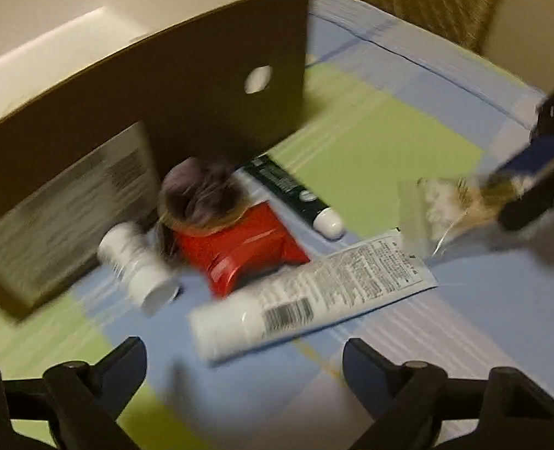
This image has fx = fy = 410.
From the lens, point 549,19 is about 0.648 meters away.
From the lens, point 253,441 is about 0.180 meters away.
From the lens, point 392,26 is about 0.432 meters away.
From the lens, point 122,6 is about 0.397 meters away.
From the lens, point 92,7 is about 0.427 meters away.
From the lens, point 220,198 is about 0.214 meters away.
